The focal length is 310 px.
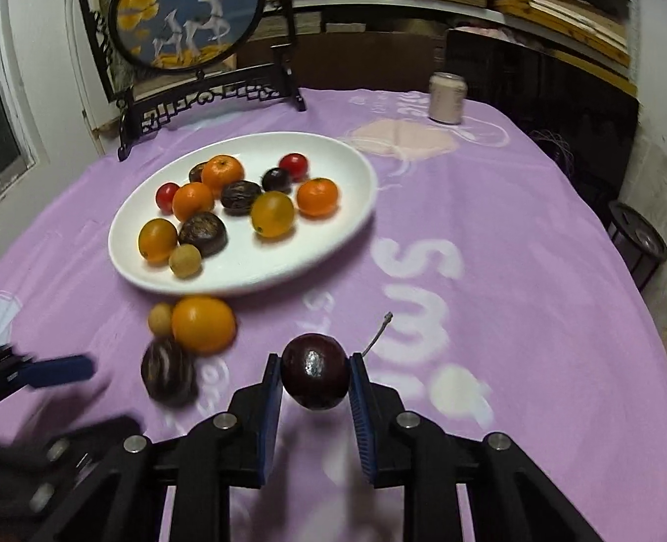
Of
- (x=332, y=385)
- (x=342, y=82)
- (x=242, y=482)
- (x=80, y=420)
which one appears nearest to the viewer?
(x=242, y=482)

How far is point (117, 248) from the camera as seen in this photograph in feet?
0.716

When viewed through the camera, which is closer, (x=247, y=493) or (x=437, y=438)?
(x=437, y=438)

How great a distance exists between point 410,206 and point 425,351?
0.507ft

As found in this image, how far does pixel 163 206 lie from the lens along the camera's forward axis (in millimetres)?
273

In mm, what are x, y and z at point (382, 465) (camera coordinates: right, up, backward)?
(13, -47, -62)

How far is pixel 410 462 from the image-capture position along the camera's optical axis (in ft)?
0.209

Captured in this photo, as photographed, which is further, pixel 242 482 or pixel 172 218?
pixel 172 218

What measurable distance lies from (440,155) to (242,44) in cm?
44.2

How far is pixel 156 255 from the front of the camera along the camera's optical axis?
0.213 m

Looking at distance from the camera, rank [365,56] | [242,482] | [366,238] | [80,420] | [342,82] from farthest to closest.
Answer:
[342,82]
[365,56]
[366,238]
[80,420]
[242,482]

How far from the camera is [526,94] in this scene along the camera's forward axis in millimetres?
1922

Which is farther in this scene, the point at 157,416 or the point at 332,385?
the point at 157,416

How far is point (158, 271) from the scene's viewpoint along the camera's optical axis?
0.730ft

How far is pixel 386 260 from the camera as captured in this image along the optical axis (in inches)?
9.22

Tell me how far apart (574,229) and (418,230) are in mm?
186

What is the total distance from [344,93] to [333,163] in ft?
1.394

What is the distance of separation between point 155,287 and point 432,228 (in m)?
0.226

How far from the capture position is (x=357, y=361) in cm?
11.2

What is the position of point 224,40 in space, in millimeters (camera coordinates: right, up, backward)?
(-203, 453, -438)

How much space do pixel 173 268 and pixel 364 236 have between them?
158mm

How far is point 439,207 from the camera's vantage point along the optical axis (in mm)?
279

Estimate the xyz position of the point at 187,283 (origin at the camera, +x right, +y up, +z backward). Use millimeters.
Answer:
(-112, -9, -215)
